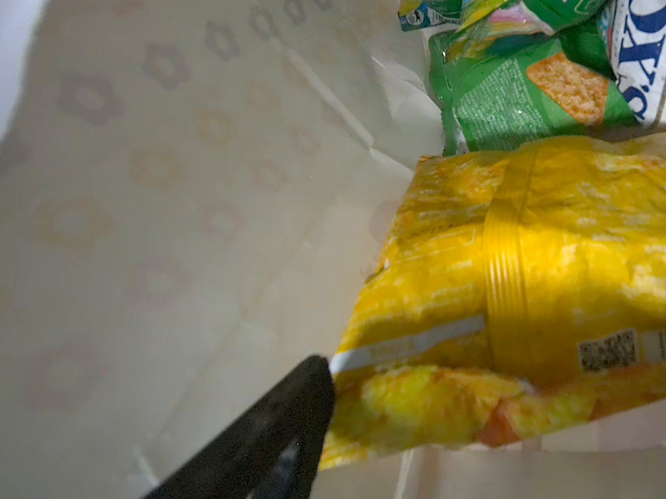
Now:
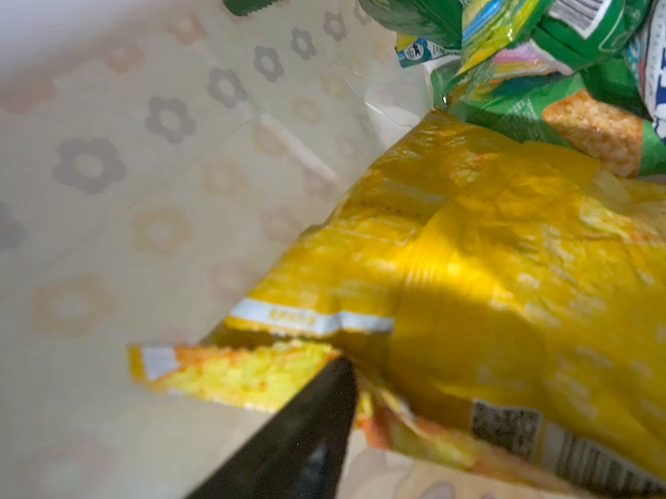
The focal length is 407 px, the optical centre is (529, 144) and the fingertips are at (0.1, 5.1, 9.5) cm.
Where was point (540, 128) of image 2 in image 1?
[524, 83]
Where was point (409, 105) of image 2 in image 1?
[409, 63]
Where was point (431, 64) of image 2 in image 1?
[429, 30]
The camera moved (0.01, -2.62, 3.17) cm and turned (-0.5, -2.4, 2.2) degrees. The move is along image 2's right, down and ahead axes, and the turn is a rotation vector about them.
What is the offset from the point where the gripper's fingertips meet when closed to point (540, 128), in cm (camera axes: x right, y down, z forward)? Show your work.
Match in image 1: (524, 83)
Lens distortion: small
Without the rotation = (524, 83) rotated by (0.5, 2.4, -2.2) degrees = (539, 79)
Parallax in y = 79 - 128 = -49 px
Pixels from centre = 79 - 144 = -65 px
Depth = (focal length * move down - pixels from centre * move ahead) / parallax = (407 * (-2.62) - (-65) * 3.17) / (-49) = (-1066.34 - (-206.05)) / (-49) = -860.29 / (-49) = 17.6 cm
Right of the camera = (x - centre x) * depth / focal length = (540 - 529) * 17.6 / 407 = 0.5 cm
Down from the camera = (y - centre y) * depth / focal length = (128 - 144) * 17.6 / 407 = -0.7 cm
Offset = (right, down, depth) - fingertips = (0.5, -0.7, 17.6) - (0.1, 5.1, 9.5) = (0.4, -5.8, 8.1) cm
Between the fingers? no
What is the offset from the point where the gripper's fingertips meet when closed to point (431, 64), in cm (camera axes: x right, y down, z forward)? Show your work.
Match in image 1: (429, 30)
Lens distortion: small, but non-square pixels can throw off triangulation
Depth: about 23.8 cm
Right of the camera: about -5.7 cm
Down from the camera: about -4.4 cm
Offset = (right, down, depth) - fingertips = (-5.7, -4.4, 23.8) - (0.1, 5.1, 9.5) = (-5.8, -9.5, 14.3) cm
Between the fingers? no
